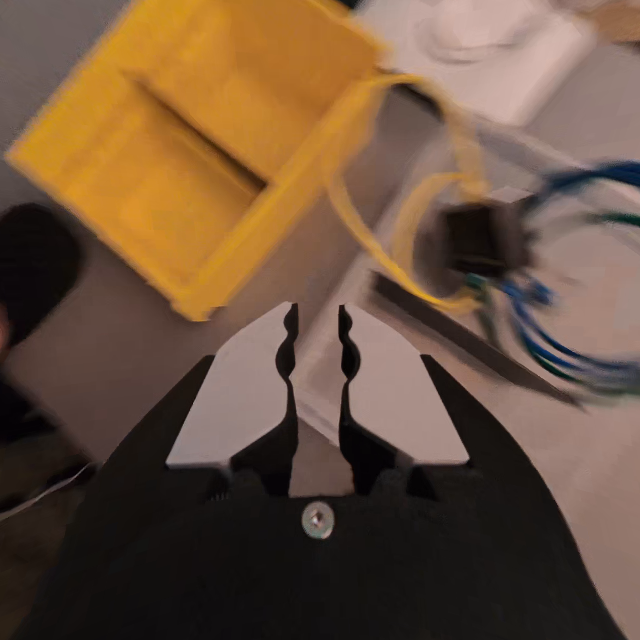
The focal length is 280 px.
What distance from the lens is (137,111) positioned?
30.5 cm

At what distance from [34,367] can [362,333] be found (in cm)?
45.5

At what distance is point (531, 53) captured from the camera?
1.046ft

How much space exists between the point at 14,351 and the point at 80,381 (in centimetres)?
9.8

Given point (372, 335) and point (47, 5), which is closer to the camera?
point (372, 335)

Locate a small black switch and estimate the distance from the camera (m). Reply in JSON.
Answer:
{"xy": [474, 236], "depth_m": 0.243}

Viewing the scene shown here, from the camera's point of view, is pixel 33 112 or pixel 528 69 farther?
pixel 33 112

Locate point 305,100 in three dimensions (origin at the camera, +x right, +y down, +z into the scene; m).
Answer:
(-0.017, -0.264, 0.344)

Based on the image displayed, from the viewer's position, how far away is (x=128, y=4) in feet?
1.24

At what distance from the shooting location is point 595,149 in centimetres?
30.8

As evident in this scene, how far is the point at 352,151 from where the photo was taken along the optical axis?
1.082 ft

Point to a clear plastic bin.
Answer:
(322, 397)

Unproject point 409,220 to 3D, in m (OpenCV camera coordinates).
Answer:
(0.077, -0.085, 0.244)

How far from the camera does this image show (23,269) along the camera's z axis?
13.67 inches

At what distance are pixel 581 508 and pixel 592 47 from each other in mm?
498

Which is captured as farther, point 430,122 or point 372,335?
point 430,122

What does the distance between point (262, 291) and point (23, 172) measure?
1.185 feet

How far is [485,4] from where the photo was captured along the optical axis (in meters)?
0.32

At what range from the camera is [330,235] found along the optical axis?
13.07 inches
